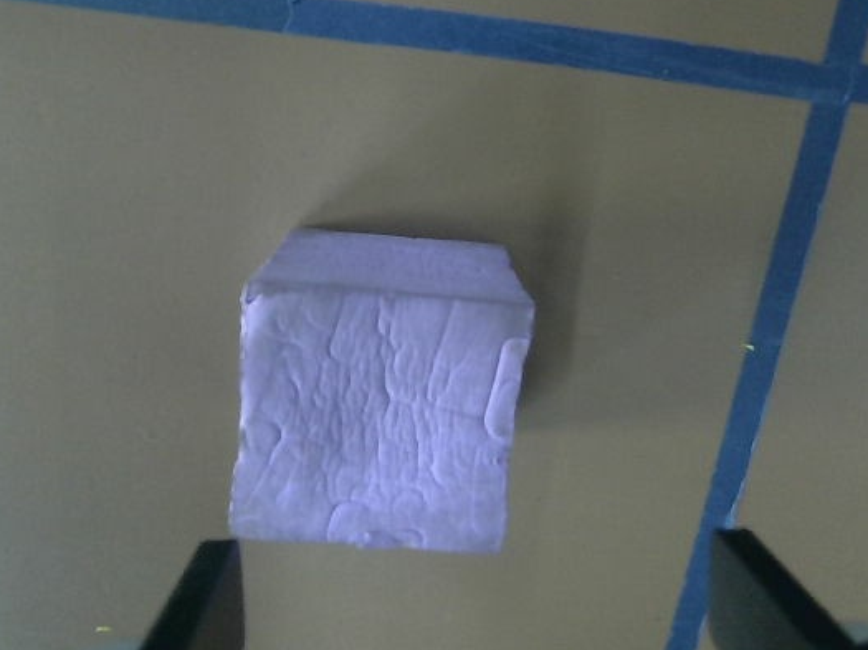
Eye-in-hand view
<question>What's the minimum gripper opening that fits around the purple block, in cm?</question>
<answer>approx. 5.6 cm</answer>
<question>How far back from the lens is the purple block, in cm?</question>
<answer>approx. 15.7 cm</answer>
